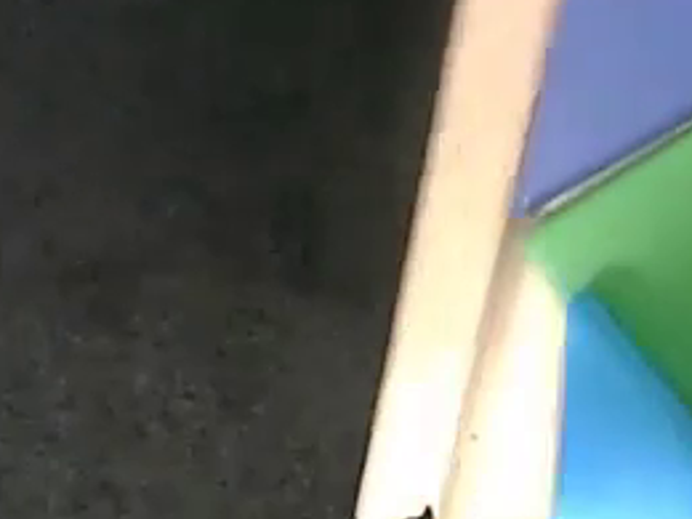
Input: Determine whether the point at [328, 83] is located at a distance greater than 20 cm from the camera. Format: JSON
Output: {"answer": false}
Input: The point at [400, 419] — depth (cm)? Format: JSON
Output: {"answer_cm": 14.3}
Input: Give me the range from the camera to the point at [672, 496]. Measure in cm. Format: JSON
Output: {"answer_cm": 12.1}
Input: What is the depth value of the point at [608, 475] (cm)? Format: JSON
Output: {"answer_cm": 12.1}
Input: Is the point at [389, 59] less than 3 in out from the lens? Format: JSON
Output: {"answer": false}
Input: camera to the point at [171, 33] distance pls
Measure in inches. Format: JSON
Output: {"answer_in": 5.8}
